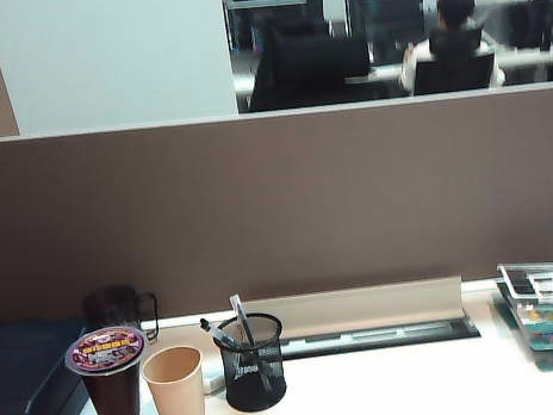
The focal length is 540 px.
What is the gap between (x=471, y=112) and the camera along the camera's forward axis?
0.80m

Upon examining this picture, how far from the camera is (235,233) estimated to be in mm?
870

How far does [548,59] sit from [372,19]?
4.147 ft

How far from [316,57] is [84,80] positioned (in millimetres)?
877

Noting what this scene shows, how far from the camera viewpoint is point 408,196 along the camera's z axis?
2.783ft

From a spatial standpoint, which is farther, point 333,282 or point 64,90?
point 64,90

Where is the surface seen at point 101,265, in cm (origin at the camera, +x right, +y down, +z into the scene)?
(-27.6, 9.3, 88.9)

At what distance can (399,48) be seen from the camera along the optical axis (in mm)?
4040

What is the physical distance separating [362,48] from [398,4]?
2195 mm

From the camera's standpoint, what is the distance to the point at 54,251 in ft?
2.88

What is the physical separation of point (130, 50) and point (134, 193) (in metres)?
1.51

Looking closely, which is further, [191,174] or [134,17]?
[134,17]

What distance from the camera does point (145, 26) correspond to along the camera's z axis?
7.251 feet

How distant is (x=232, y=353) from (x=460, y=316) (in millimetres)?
387

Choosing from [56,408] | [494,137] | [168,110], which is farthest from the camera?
[168,110]

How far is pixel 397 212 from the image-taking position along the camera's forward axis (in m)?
0.86

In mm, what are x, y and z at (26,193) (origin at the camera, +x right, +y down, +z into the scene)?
(-368, -20, 843)

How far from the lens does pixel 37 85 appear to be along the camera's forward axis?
204.6cm

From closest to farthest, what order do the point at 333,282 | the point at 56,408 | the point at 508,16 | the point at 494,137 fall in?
the point at 56,408 → the point at 494,137 → the point at 333,282 → the point at 508,16

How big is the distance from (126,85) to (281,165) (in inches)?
61.41

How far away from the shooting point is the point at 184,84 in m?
2.34

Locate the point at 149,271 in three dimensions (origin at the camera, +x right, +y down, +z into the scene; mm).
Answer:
(-204, 103, 894)

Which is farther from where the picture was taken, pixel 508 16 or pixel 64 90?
pixel 508 16
